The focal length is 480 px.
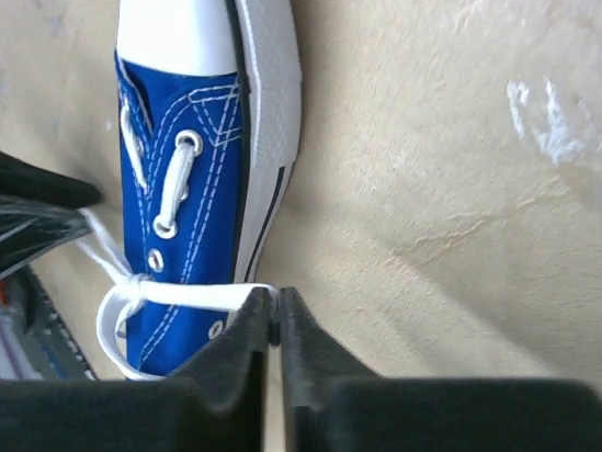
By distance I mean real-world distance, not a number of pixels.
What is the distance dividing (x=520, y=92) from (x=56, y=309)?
43.7cm

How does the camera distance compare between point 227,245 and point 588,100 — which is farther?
point 227,245

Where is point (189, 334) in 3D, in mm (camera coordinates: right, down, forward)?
(-48, 46, 200)

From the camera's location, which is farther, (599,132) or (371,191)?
(371,191)

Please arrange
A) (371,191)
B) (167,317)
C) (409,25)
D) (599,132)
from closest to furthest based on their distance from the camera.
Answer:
1. (599,132)
2. (409,25)
3. (371,191)
4. (167,317)

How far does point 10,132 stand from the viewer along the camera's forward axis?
0.41 meters

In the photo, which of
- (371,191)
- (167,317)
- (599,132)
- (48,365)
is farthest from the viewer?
(48,365)

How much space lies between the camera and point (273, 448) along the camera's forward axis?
4.28 inches

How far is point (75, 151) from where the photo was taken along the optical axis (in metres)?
0.33

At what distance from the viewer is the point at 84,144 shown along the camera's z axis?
12.31 inches

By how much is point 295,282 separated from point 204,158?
66 mm

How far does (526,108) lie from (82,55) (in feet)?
0.86

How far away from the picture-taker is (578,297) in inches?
5.01

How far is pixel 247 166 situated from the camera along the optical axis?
171 millimetres

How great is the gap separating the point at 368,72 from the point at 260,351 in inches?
3.98

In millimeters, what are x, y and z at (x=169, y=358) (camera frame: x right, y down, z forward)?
(-58, 58, 206)

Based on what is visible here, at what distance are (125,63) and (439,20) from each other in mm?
111

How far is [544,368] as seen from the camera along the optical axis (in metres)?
0.14

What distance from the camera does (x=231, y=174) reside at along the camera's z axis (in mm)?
171

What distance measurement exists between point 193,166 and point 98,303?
9.26 inches

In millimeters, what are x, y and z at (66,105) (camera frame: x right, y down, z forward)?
(-160, -82, 319)

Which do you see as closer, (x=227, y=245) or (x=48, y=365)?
(x=227, y=245)

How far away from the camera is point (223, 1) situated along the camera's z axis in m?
0.15
